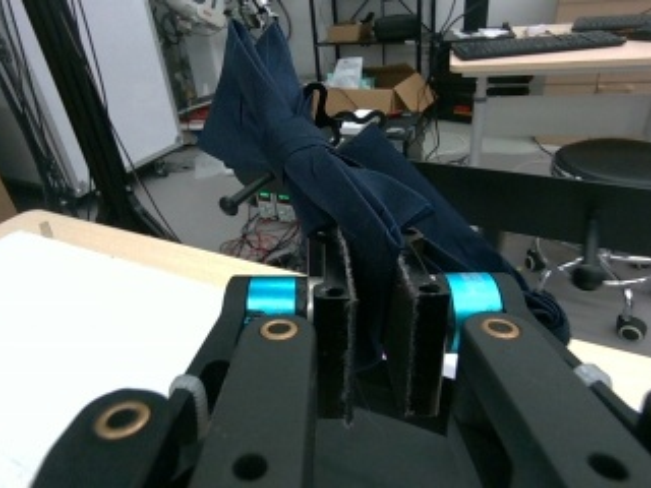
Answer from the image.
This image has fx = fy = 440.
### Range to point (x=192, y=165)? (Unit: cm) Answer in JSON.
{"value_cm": 247.4}

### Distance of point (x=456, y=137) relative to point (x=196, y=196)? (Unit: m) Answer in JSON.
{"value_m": 1.390}

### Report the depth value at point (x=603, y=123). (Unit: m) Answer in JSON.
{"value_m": 1.603}

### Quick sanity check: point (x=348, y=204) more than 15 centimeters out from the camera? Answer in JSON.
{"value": false}

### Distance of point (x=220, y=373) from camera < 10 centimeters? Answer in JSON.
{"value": true}

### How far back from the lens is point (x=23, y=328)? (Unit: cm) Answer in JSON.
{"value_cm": 40.9}

